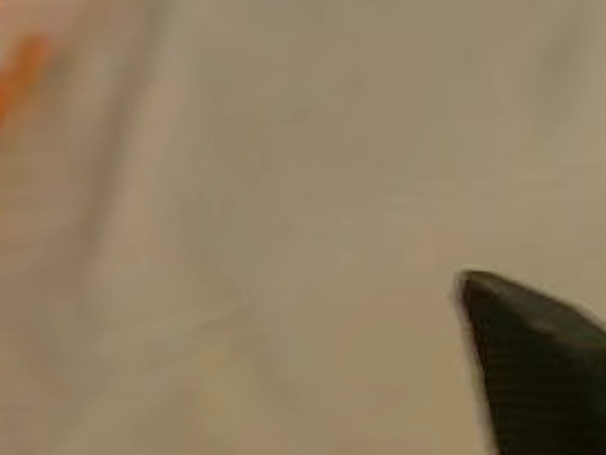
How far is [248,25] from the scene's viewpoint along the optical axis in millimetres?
488

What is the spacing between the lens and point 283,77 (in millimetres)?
459

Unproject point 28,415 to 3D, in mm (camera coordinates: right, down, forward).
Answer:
(-92, 63, 297)

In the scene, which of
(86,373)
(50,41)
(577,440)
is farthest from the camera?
(50,41)

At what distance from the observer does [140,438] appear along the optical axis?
11.76 inches

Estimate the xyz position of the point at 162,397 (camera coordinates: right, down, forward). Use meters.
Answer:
(-0.049, 0.059, 0.311)

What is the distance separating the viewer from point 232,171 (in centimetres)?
40.1

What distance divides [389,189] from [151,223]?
0.108 meters

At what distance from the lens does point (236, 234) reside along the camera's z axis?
1.225ft

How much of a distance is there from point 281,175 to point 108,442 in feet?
0.501

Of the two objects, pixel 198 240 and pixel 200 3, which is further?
pixel 200 3

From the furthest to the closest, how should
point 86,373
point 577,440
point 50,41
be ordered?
point 50,41 > point 86,373 > point 577,440

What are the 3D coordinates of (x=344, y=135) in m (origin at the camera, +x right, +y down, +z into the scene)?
(0.018, -0.043, 0.433)

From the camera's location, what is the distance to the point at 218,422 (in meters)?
0.307

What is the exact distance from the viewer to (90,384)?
310mm

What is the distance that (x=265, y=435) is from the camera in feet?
1.003

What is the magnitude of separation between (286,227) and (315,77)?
0.114m

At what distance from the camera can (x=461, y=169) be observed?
0.428 metres

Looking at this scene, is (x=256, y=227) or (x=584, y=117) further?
(x=584, y=117)

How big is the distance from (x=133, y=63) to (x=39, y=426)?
8.37 inches

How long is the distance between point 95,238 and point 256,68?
0.146 meters

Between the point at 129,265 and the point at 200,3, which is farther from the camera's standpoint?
the point at 200,3

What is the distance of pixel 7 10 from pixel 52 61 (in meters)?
0.085
